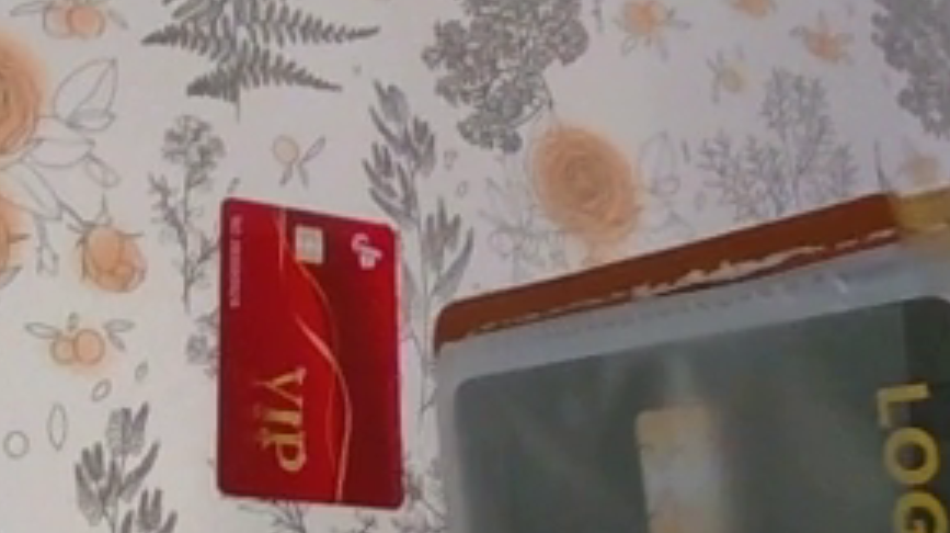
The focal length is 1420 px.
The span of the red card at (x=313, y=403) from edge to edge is 5.3 centimetres.
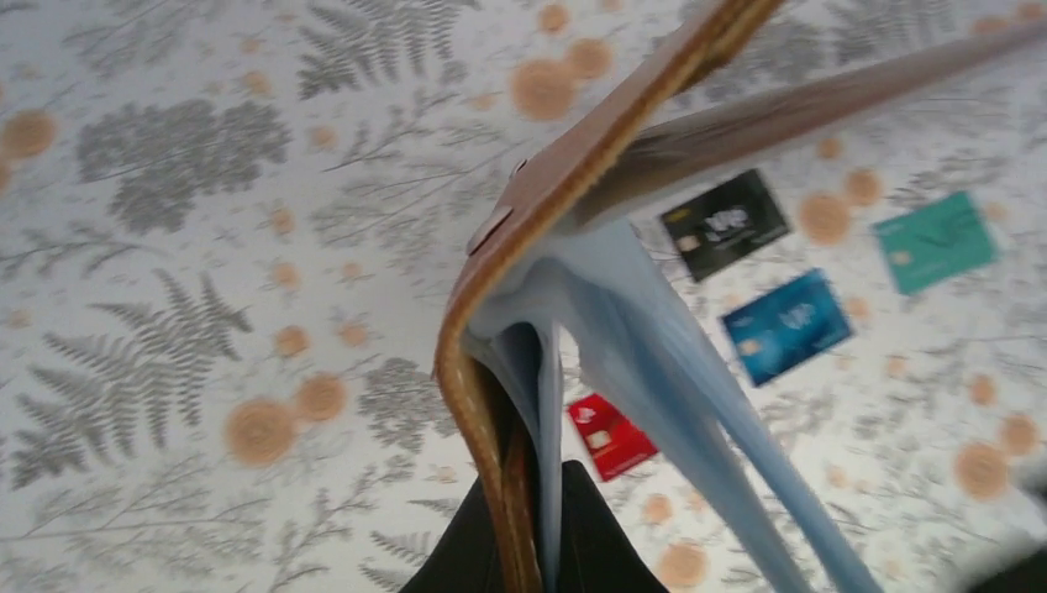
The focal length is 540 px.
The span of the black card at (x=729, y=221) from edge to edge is 5.2 centimetres.
